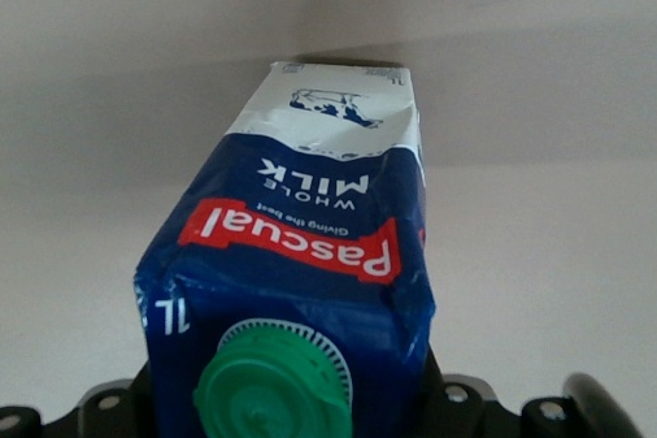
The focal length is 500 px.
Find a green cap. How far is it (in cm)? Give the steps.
Position in the image: (274, 399)
Endpoints: (192, 394), (348, 394)
Size in the image = 348 − 192 = 156 px
True size ≈ 3.2 cm
Distance from the camera = focal length × true size / size in the image = 500 × 3.2 / 156 = 10.3 cm
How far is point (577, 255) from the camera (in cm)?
33.7
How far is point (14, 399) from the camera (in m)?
0.554
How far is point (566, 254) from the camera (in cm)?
33.7
